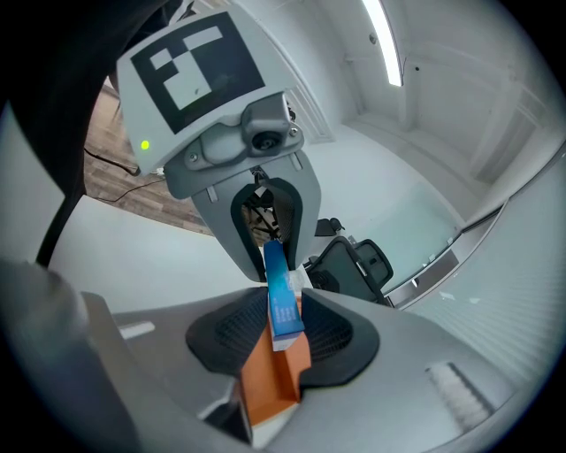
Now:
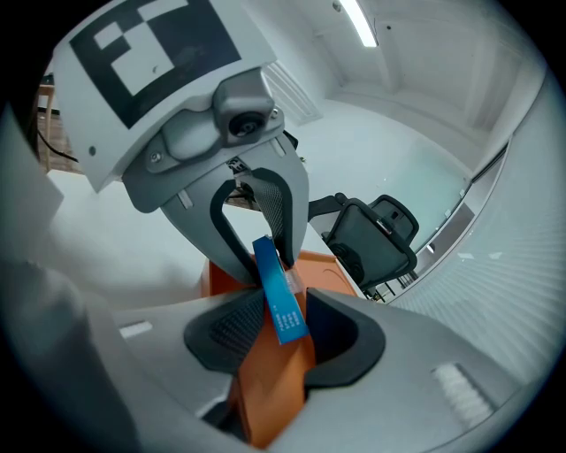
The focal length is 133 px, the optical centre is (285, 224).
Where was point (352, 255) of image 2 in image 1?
[332, 283]
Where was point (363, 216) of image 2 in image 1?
[346, 253]
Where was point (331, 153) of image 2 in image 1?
[335, 178]
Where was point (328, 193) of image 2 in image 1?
[325, 216]
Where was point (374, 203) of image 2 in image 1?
[358, 245]
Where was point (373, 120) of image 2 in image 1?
[381, 155]
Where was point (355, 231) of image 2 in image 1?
[338, 264]
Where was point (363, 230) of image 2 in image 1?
[344, 266]
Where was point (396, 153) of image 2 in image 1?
[396, 192]
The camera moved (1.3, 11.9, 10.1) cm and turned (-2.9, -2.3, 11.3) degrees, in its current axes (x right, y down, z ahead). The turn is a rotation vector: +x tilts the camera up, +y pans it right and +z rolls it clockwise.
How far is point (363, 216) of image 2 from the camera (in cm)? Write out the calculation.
Match in image 1: (346, 253)
Lens distortion: too large to triangulate
Depth ≈ 72.5 cm
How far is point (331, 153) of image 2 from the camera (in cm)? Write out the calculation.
Match in image 1: (335, 178)
Lens distortion: too large to triangulate
Depth ≈ 210.7 cm
